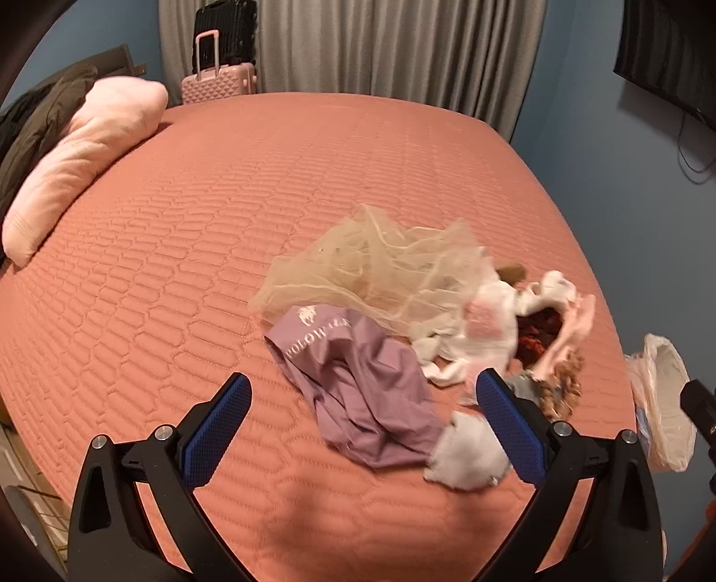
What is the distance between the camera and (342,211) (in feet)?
1.156

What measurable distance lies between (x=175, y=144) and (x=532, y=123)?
171.7 cm

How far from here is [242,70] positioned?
102.6 cm

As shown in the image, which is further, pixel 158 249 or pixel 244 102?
pixel 244 102

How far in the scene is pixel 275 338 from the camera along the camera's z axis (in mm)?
175

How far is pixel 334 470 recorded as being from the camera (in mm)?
164

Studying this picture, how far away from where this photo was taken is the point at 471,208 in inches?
15.63

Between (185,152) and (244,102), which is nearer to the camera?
(185,152)

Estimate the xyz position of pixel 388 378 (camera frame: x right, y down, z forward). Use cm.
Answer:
(1.7, 5.9, 18.0)

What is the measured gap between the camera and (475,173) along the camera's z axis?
49.7 cm

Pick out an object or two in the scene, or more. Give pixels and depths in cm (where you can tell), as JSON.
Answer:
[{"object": "pale grey sock", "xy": [470, 457], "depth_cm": 14.1}, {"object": "pink pillow", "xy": [90, 161]}, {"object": "salmon quilted bed", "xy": [179, 278], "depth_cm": 25.6}, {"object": "brown scrunchie", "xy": [560, 385], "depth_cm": 18.2}]

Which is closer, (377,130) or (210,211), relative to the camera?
(210,211)

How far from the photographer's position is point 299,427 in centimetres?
18.2

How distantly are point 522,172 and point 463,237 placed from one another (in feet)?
1.732

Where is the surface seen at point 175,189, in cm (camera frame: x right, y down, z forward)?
(-33.3, -18.3, 38.0)

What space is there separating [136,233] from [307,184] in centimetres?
28.1

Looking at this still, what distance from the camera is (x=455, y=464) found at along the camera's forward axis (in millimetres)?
143

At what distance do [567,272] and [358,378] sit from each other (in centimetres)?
36.1
